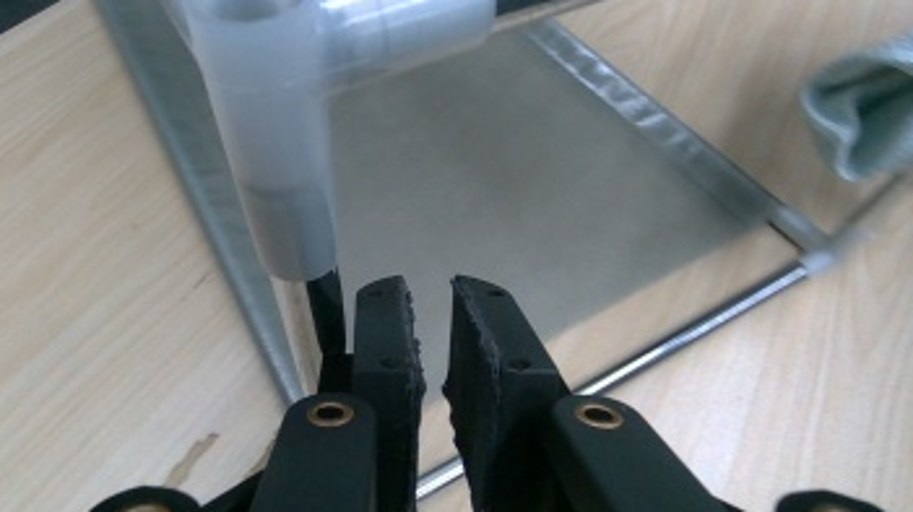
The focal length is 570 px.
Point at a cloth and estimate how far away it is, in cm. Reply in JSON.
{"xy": [867, 97], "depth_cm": 22.6}
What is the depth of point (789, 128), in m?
0.335
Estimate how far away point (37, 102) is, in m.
0.346
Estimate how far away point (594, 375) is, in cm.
24.9
